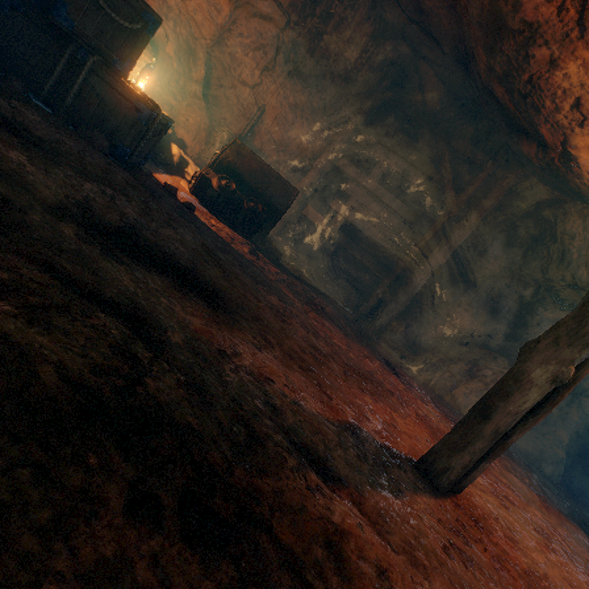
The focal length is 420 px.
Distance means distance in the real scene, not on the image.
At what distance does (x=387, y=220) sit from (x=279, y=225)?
2558mm

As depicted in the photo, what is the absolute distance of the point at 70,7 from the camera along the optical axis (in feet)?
17.3

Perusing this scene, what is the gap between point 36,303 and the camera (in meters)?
1.60

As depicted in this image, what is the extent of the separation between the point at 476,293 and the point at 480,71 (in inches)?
193

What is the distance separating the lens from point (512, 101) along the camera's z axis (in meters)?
6.63

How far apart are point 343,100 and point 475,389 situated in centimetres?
751

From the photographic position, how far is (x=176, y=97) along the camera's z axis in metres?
9.76

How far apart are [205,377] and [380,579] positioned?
1.23 meters

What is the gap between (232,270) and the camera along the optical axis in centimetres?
471

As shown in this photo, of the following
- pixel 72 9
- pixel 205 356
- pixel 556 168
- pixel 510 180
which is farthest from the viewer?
pixel 510 180

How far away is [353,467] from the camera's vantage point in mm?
2623

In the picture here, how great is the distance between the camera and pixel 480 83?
711 cm

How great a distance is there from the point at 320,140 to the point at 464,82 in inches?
137

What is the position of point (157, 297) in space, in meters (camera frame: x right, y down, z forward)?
(-0.90, 0.03, 2.82)

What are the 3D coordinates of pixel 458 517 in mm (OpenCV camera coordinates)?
(1294, 1764, 3156)

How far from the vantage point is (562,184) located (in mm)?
7847

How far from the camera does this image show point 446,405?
24.7 feet

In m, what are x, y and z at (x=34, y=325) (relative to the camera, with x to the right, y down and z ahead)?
(-0.88, 0.11, 1.45)

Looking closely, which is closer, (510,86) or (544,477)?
(510,86)

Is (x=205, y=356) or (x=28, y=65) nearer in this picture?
(x=205, y=356)

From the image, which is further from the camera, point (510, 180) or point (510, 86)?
point (510, 180)

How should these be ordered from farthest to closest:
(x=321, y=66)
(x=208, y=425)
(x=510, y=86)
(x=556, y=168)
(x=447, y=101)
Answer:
(x=321, y=66)
(x=447, y=101)
(x=556, y=168)
(x=510, y=86)
(x=208, y=425)

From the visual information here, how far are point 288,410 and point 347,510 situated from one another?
80 centimetres
